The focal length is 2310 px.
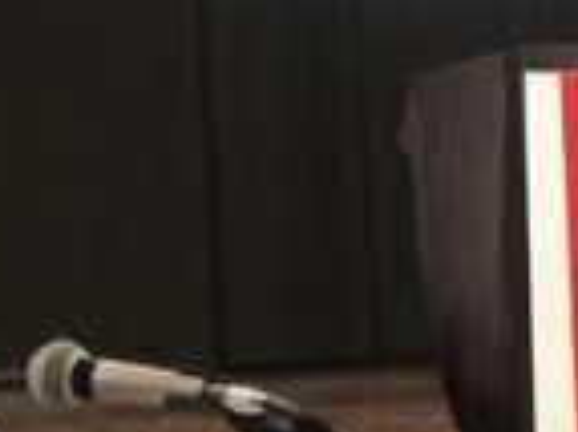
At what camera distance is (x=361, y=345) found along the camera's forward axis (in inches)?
267

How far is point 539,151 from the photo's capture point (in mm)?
2976

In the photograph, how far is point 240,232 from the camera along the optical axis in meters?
6.69

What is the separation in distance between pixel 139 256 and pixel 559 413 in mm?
3722

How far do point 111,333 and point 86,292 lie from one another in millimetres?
137

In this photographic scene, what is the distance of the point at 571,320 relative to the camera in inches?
117

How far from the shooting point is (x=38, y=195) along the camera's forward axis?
6.52 meters

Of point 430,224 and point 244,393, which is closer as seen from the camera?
point 244,393

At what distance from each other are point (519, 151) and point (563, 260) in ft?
0.52

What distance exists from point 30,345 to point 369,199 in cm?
107

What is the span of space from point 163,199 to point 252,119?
351 mm

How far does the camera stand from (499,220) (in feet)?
10.1

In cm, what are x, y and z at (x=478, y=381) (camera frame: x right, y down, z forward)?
(28, 24, 337)

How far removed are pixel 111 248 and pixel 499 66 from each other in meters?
3.56

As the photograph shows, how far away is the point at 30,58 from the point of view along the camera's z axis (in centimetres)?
647

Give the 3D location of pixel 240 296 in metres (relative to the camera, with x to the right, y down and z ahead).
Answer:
(-0.14, 0.23, 6.68)

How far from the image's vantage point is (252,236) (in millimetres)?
6694

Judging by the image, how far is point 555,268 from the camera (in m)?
2.97

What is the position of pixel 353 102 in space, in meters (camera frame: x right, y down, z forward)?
(0.19, -0.33, 6.75)
